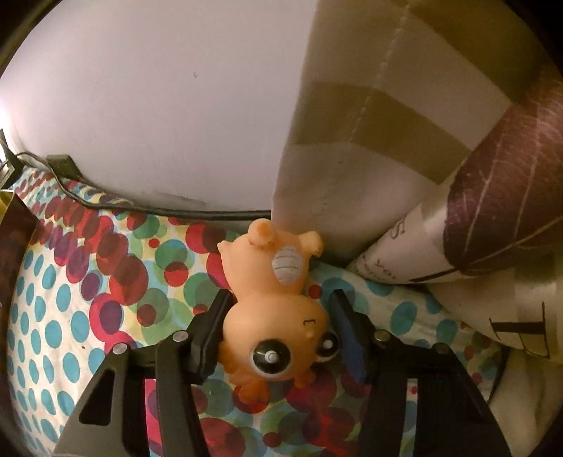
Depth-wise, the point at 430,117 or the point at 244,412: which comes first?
point at 430,117
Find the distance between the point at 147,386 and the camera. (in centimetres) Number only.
9.0
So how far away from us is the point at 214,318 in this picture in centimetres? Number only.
8.7
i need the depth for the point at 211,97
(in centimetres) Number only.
7.8
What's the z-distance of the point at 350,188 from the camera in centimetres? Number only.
8.6
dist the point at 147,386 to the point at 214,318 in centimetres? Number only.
7.6
